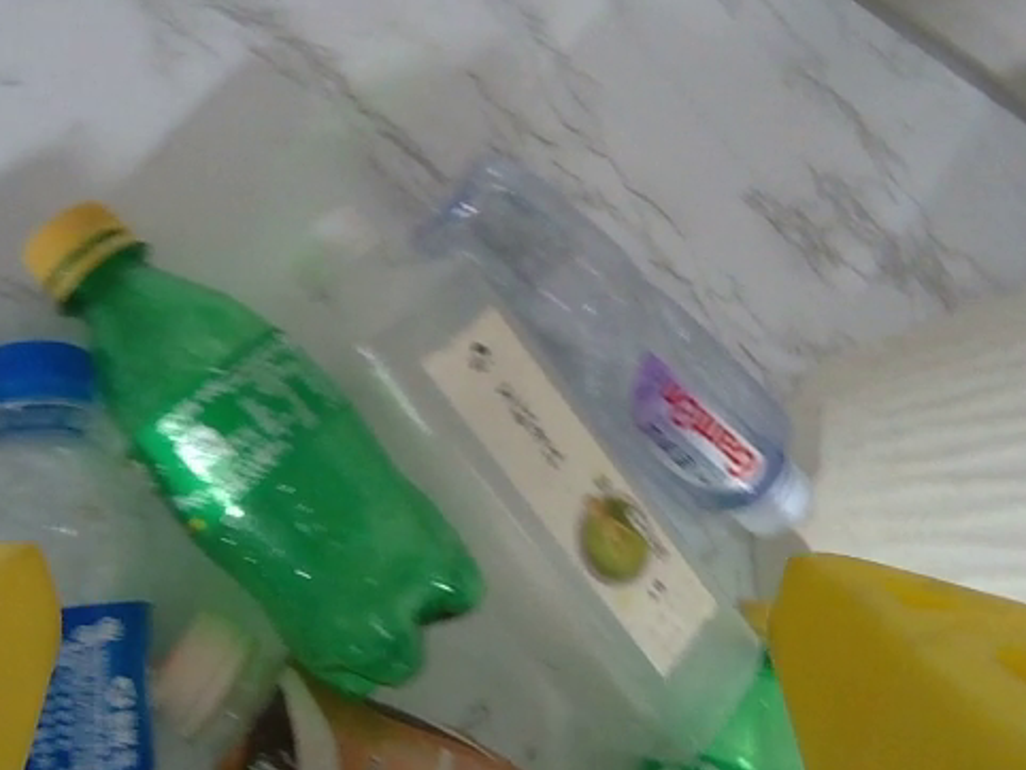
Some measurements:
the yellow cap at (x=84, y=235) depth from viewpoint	24cm
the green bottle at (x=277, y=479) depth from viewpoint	22cm
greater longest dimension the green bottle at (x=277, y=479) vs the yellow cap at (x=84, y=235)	the green bottle
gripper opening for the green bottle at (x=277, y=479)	5cm
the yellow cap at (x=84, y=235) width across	2cm
